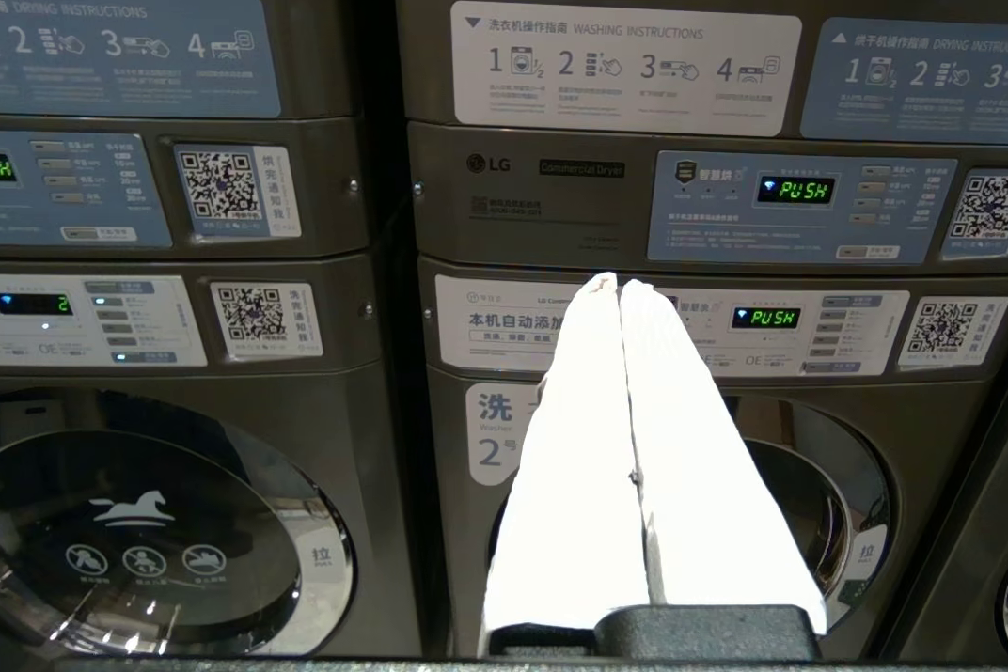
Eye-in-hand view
Query: I'm curious how wide the blue control panel reading PUSH near (747,208) is. Use inches. Round it. Answer in JSON.
Result: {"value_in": 4}
Query: Distance between the blue sticker near (919,81) and the blue control panel reading PUSH near (747,208) please
Use inches. Round it. Answer in JSON.
Result: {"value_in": 7}
Query: Measure the blue control panel reading PUSH near (747,208) for me, longest side. Use inches. Round it. Answer in JSON.
Result: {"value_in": 11}
Query: Please report the distance between the lens and the blue sticker near (919,81). Use inches. Round it. Answer in JSON.
Result: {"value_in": 21}
Query: For this image, determine the depth of the blue control panel reading PUSH near (747,208). Use inches. Round it. Answer in JSON.
Result: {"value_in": 23}
